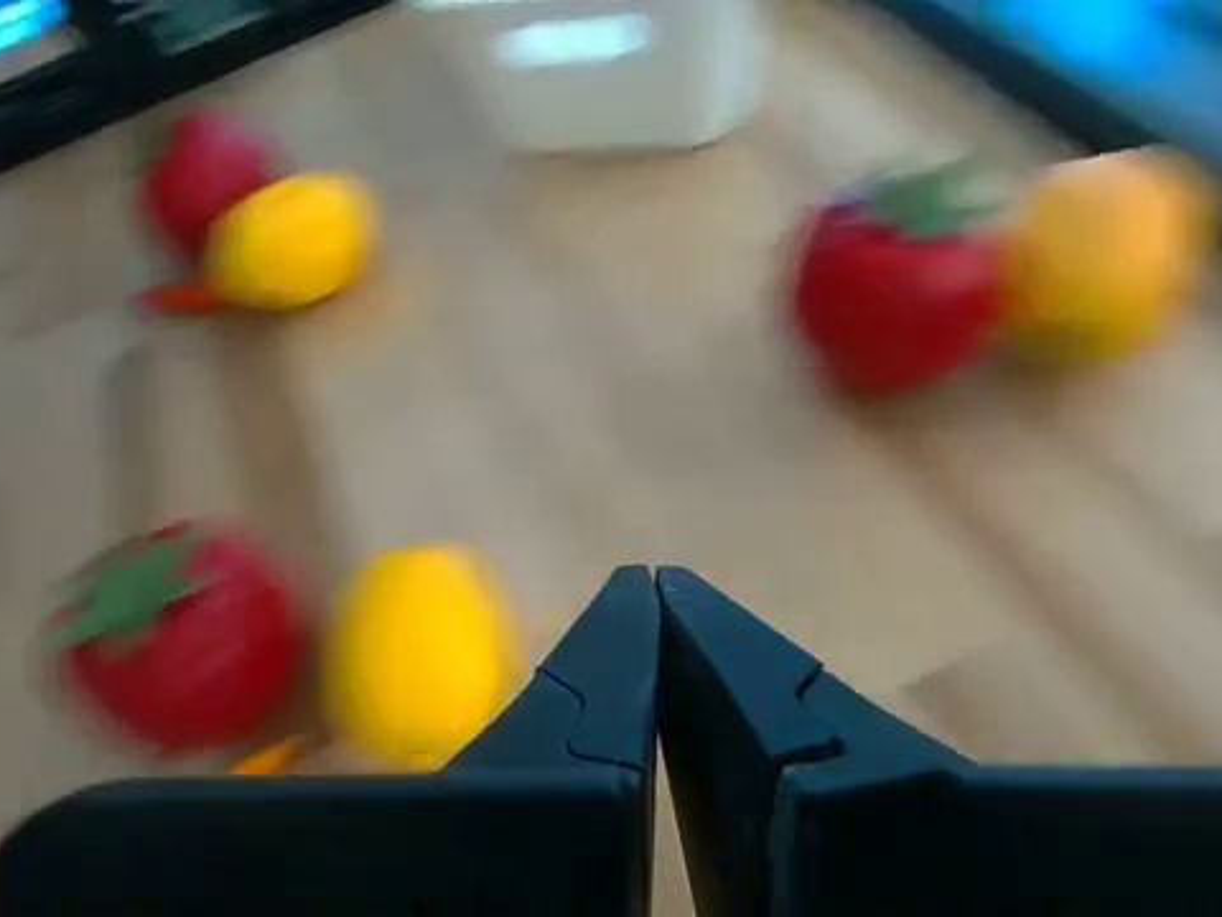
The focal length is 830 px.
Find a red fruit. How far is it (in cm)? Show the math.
Pixel: (189, 638)
Opposite edges: (104, 555), (268, 719)
Apparent size = √((268 - 104)² + (719 - 555)²) = 232 px
Actual size ≈ 6.6 cm
Distance = focal length × actual size / apparent size = 830 × 6.6 / 232 = 23.6 cm
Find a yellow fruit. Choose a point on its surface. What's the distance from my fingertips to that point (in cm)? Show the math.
Where the fingertips would meet: at (665, 602), depth ≈ 10.9 cm
Yellow fruit: at (426, 666), depth ≈ 21.7 cm
Forward = object depth - fingertip depth = 21.7 - 10.9 = 10.8 cm
Right of the fingertips ≈ -5.2 cm
Down from the fingertips ≈ 3.5 cm
Distance = √(forward² + right² + down²) = √(10.8² + (-5.2)² + 3.5²) = 12.5 cm
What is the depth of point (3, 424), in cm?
37.4
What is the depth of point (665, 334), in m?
0.321
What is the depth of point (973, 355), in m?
0.253
